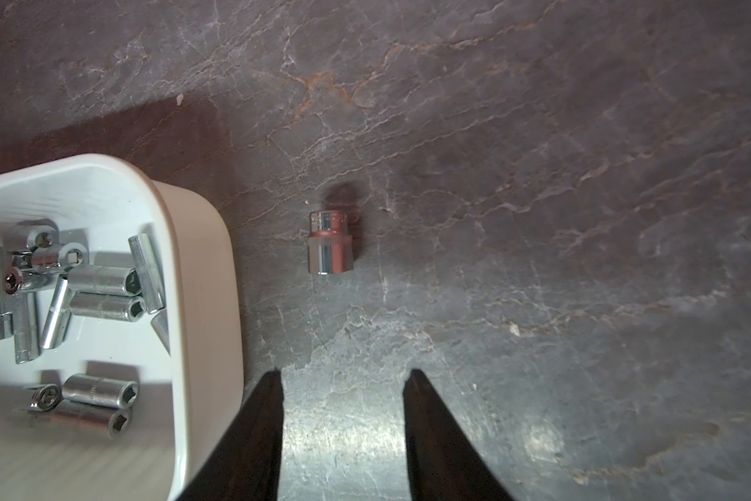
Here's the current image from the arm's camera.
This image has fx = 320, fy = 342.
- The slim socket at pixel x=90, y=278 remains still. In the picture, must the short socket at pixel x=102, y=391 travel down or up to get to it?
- up
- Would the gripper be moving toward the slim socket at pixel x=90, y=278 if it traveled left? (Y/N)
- Y
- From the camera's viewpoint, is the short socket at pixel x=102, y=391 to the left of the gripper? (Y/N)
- Y
